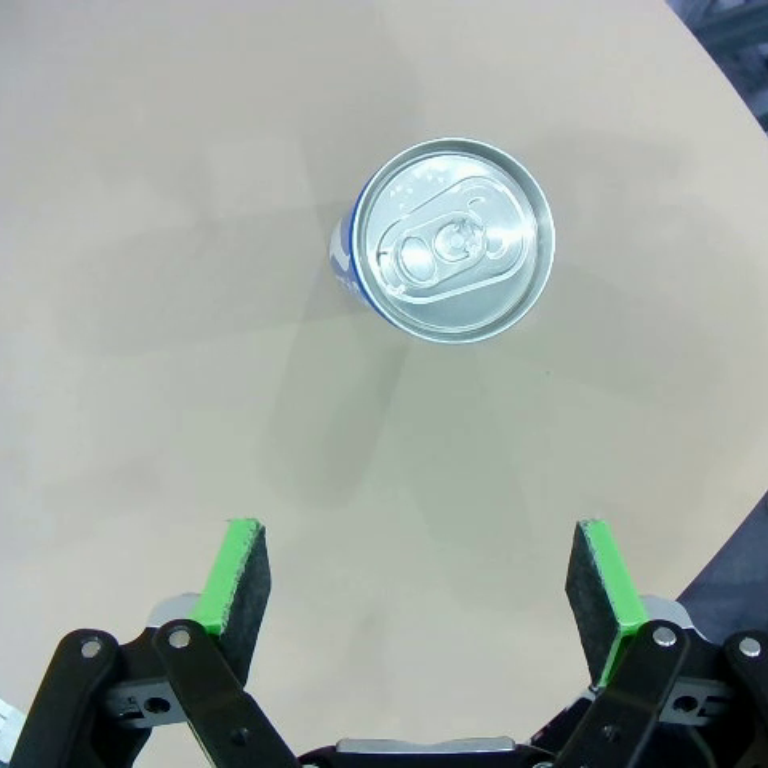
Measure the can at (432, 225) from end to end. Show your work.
Physical size ~ 5.2 cm
Edges: (371, 180), (534, 301)
Size in pixels = sqrt((534 - 371)**2 + (301 - 180)**2) = 203 px
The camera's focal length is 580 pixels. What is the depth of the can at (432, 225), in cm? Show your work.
Distance = focal length * physical size / size in pixels = 580 * 5.2 / 203 = 14.9 cm
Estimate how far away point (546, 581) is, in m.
0.33
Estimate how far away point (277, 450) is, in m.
0.27
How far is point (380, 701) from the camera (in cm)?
32.1
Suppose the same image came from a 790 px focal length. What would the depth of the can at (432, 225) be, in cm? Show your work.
Distance = focal length * physical size / size in pixels = 790 * 5.2 / 203 = 20.2 cm
